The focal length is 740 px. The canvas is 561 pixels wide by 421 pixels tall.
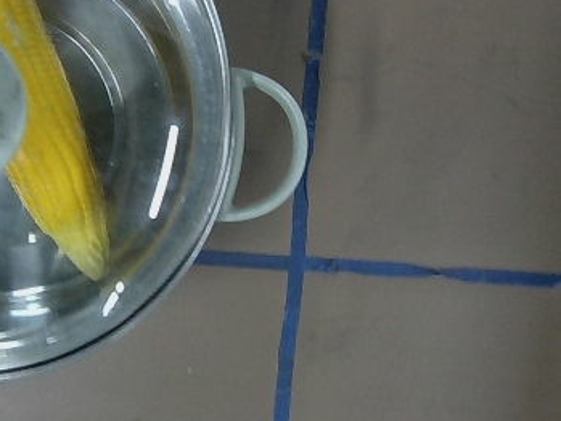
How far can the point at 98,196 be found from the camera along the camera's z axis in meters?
0.38

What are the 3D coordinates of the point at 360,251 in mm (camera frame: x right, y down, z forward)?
(51, 26, 486)

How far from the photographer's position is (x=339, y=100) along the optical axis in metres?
0.47

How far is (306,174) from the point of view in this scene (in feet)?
1.56

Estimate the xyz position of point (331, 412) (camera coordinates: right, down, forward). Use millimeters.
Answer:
(33, 132, 491)

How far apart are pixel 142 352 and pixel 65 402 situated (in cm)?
5.9

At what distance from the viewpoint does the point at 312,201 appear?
478 millimetres

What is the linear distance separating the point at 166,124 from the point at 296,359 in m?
0.19

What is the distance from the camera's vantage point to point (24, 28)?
35.8 cm

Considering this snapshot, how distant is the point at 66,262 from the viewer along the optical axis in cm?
40.3

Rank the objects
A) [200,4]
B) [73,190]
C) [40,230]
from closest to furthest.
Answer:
[200,4] < [73,190] < [40,230]

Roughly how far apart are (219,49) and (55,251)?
0.522 feet

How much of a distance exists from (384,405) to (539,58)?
0.804ft

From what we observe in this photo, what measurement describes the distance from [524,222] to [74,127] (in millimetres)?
297

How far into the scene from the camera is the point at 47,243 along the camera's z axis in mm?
413

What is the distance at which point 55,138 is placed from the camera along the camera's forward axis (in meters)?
0.36

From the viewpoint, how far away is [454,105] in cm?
48.7

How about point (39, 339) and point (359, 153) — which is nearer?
point (39, 339)

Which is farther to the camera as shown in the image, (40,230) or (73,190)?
(40,230)

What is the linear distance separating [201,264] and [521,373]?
0.23 meters

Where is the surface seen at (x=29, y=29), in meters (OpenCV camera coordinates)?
(-0.124, -0.090, 0.360)

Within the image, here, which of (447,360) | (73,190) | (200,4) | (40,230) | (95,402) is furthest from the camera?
(447,360)

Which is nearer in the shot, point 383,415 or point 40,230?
point 40,230
